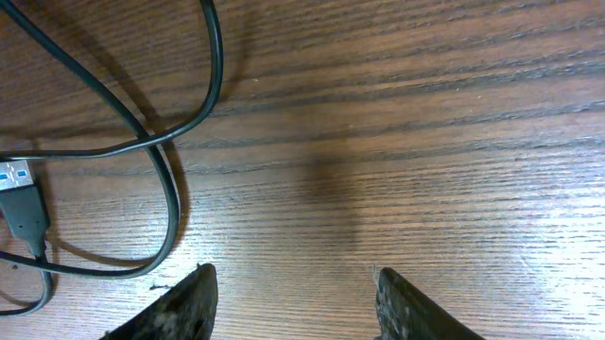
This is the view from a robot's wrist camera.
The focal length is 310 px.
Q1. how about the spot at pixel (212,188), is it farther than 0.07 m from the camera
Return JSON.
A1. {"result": true}

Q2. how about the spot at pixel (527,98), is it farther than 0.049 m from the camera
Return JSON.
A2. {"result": true}

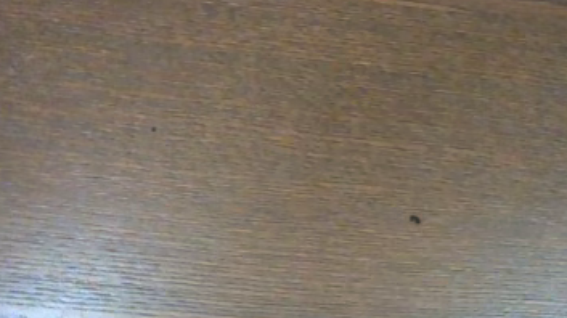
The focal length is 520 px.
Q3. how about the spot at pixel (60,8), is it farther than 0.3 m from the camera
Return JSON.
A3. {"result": false}

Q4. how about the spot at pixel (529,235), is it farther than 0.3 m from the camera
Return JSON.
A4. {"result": false}

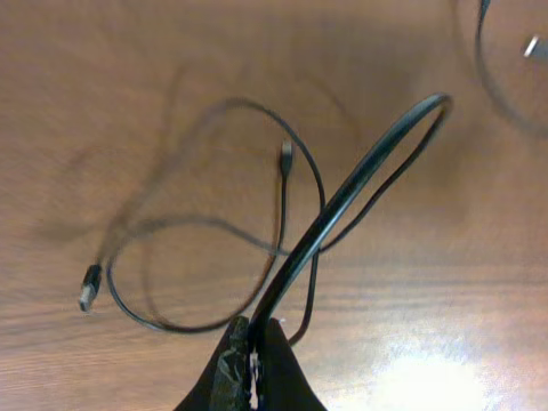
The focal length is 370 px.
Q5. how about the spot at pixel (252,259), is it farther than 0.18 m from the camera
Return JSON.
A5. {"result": true}

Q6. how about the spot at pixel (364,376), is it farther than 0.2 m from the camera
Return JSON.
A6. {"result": true}

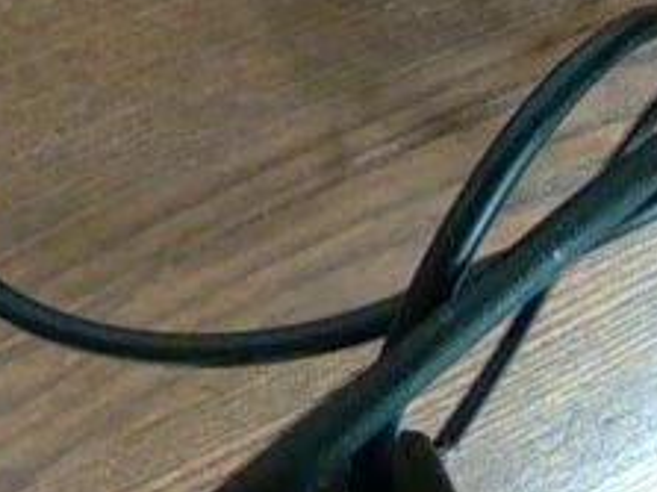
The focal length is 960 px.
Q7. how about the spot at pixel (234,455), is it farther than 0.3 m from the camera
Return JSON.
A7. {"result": false}

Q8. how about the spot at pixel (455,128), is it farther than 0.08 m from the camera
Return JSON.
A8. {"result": true}

